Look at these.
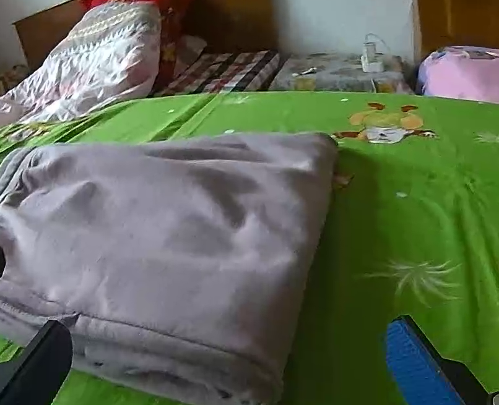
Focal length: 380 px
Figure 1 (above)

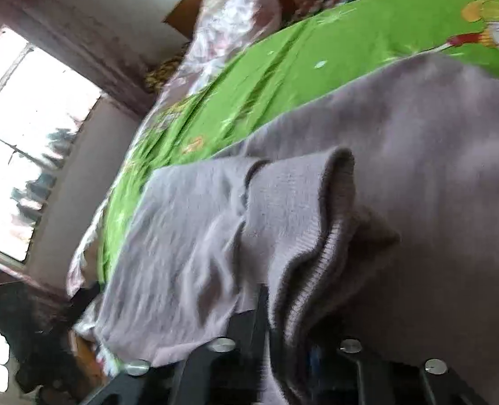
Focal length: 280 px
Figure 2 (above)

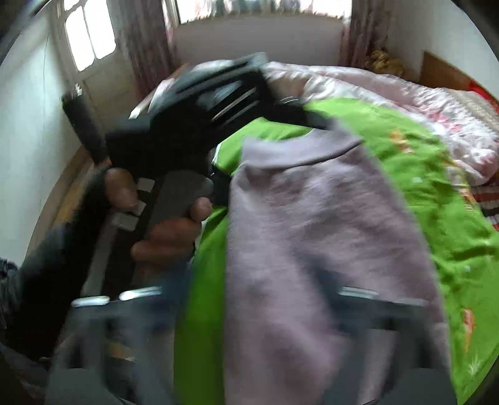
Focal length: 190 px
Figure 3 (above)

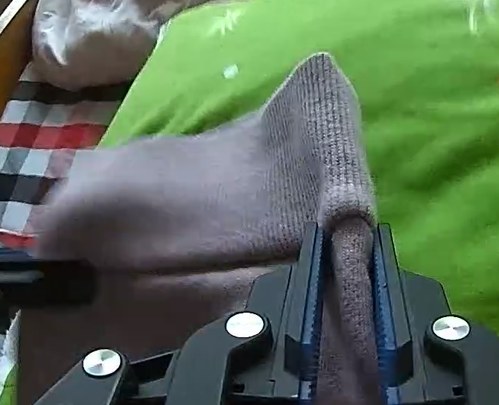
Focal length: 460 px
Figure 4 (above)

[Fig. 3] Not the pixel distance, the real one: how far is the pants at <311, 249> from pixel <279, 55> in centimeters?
166
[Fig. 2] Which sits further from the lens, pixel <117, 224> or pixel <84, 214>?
pixel <84, 214>
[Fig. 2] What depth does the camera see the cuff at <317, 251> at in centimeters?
9
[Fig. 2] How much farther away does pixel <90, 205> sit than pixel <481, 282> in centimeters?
179
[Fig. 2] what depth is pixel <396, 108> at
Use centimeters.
14
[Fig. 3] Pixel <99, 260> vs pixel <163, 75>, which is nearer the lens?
pixel <99, 260>
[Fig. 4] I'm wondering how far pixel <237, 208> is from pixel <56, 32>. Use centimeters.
56
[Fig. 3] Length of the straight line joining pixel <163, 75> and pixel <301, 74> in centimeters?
116
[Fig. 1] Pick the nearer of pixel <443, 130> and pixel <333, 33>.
pixel <443, 130>
